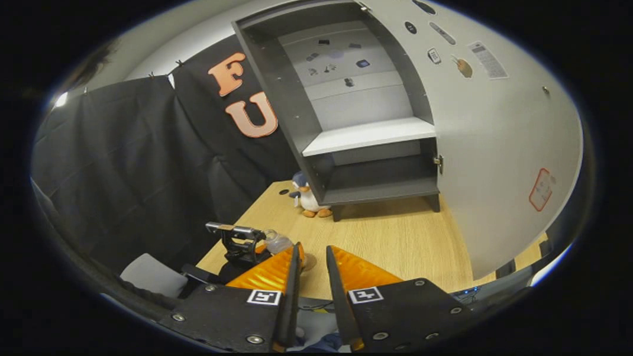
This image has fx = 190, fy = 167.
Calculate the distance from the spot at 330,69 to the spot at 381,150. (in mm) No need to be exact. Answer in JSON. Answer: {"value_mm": 487}
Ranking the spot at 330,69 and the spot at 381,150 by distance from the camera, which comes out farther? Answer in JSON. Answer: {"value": "spot at 381,150"}
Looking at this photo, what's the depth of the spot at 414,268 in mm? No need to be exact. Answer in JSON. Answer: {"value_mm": 414}
